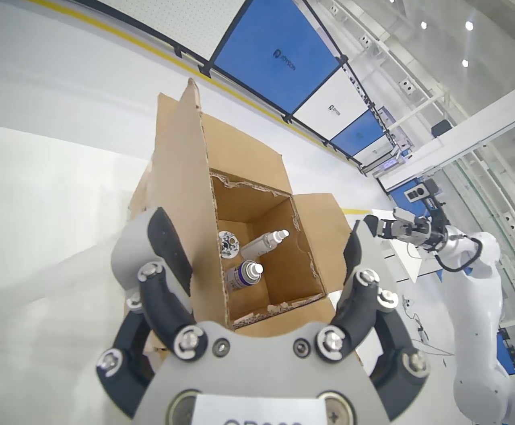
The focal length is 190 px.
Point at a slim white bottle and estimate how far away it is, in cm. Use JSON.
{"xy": [267, 242], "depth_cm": 41.5}
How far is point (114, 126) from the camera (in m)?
1.083
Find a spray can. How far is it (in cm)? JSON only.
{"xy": [246, 275], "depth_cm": 35.0}
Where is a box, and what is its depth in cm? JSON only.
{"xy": [219, 186], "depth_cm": 36.7}
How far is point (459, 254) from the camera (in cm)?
39.1
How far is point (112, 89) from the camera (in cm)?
117.8
